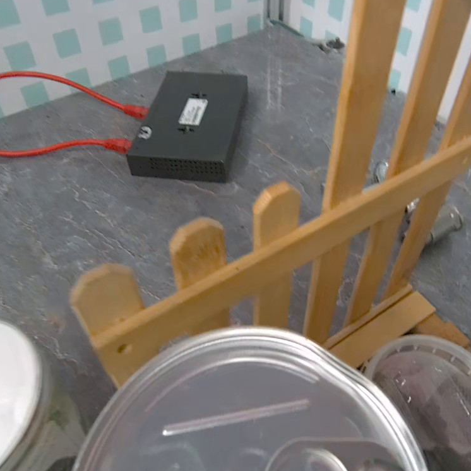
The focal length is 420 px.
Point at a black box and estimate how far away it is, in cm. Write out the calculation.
Pixel: (185, 140)
Endpoints: (143, 121), (239, 129)
Span in pixels = √((239 - 143)² + (129 - 121)²) = 96 px
Real span ≈ 10.3 cm
Distance from the camera = focal length · real span / span in pixels = 420 · 10.3 / 96 = 45.1 cm
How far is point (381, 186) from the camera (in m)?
0.20
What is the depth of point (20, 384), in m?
0.19
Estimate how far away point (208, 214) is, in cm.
40.1
